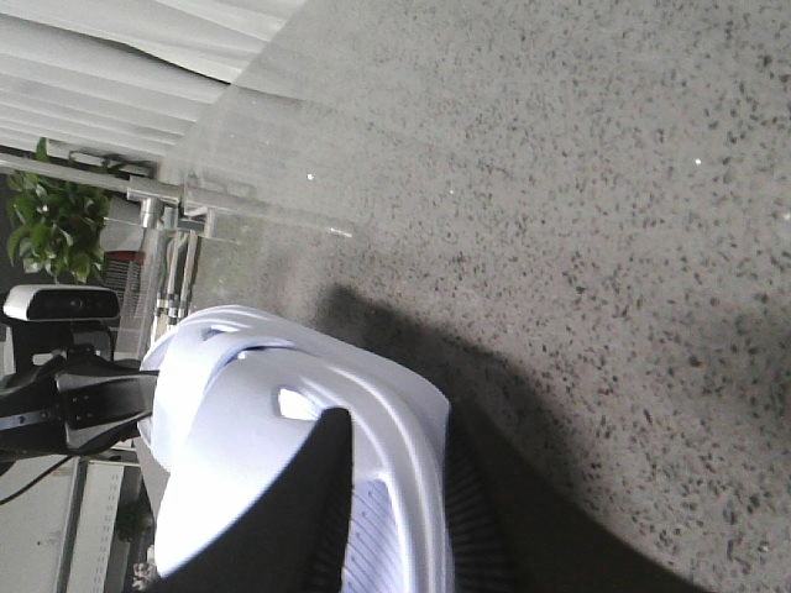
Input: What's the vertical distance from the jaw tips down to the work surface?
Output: Around 9.0 cm.
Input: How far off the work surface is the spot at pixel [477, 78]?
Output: Around 0.0 cm.
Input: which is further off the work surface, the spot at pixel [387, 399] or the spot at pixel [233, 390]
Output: The spot at pixel [233, 390].
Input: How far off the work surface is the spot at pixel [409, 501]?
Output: Around 5.4 cm.
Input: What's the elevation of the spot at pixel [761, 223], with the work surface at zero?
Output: Around 0.0 cm.
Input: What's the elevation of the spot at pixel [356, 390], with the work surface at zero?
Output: Around 5.8 cm.
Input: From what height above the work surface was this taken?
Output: Around 15.1 cm.
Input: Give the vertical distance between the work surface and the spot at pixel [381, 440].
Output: Around 5.9 cm.
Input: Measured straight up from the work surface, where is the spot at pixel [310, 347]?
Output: Around 6.1 cm.
